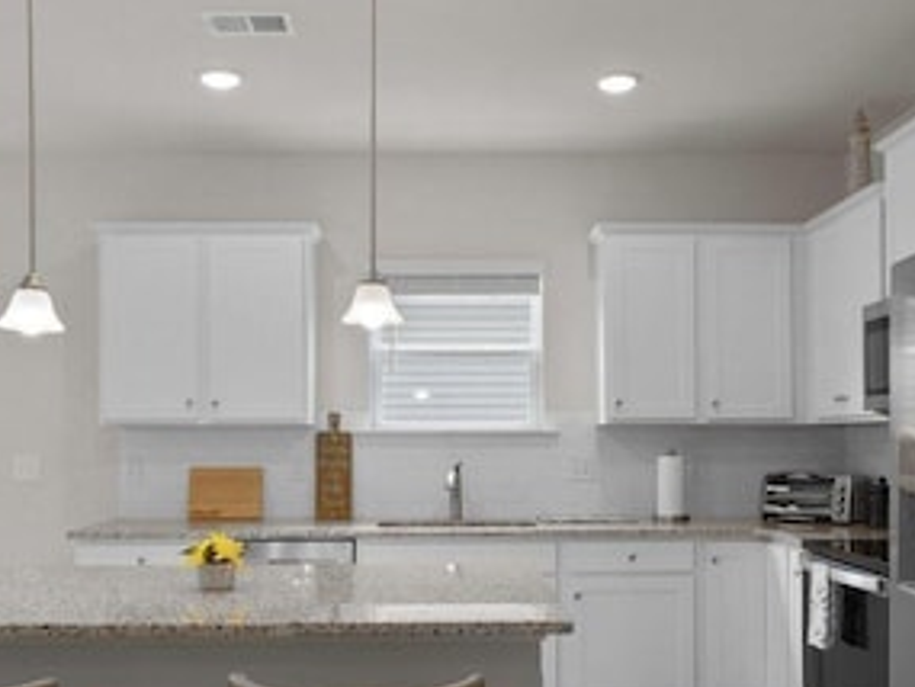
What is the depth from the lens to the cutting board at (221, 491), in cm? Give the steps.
Edge pixels: (186, 495), (264, 495)
True size parallel to the image plane ≈ 39.0 cm
Size in pixels = 264 - 186 = 78 px
Focal length ≈ 1050 px
Distance from the camera = focal length * true size / size in pixels = 1050 * 39.0 / 78 = 525.0 cm
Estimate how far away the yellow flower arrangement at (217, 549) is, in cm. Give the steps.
Edge pixels: (182, 551), (244, 548)
True size parallel to the image plane ≈ 15.6 cm
Size in pixels = sqrt((244 - 182)^2 + (551 - 548)^2) = 62 px
Distance from the camera = focal length * true size / size in pixels = 1050 * 15.6 / 62 = 264.2 cm
